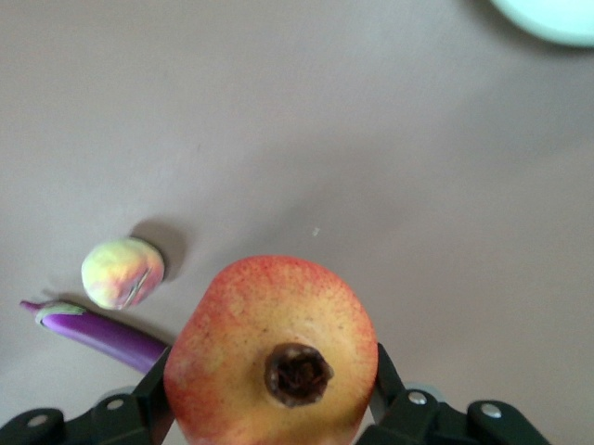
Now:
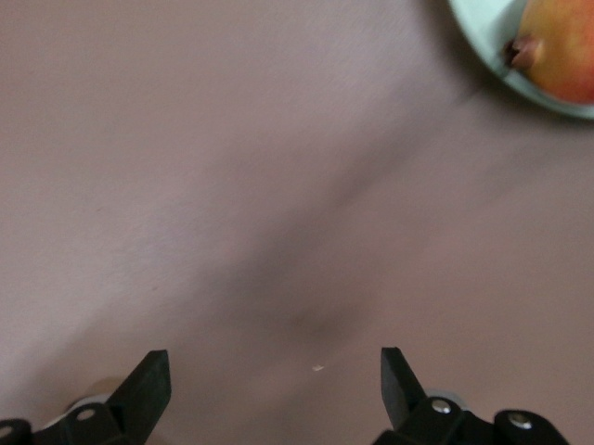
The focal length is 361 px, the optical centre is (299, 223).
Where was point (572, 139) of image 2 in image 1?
[543, 58]
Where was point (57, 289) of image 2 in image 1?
[120, 134]
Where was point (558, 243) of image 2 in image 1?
[519, 145]
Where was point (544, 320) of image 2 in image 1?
[499, 209]
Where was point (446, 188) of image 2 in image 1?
[441, 87]
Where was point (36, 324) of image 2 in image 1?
[98, 162]
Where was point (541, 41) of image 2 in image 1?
out of view
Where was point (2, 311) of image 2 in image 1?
[72, 148]
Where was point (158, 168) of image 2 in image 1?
[220, 39]
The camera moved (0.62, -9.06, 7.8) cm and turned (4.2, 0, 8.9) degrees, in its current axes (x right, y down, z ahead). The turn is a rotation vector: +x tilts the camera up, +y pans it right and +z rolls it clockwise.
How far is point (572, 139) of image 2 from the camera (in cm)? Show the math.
In image 1: (543, 58)
Lens distortion: small
Without the rotation = (543, 58) rotated by (-4.2, 0, -8.9) degrees = (509, 55)
Shift in y = 55 − 139 = -84 px
Pixels from centre = 55 − 223 = -168 px
Depth = (focal length × move down − pixels from centre × move ahead) / shift = (361 × (-9.06) − (-168) × 7.8) / (-84) = (-3270.66 − (-1310.4)) / (-84) = -1960.26 / (-84) = 23.3 cm
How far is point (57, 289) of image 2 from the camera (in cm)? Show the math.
In image 1: (120, 134)
Lens distortion: small
Without the rotation = (120, 134) rotated by (-4.2, 0, -8.9) degrees = (113, 190)
Shift in y = 190 − 289 = -99 px
Pixels from centre = 190 − 223 = -33 px
Depth = (focal length × move down − pixels from centre × move ahead) / shift = (361 × (-9.06) − (-33) × 7.8) / (-99) = (-3270.66 − (-257.4)) / (-99) = -3013.26 / (-99) = 30.4 cm
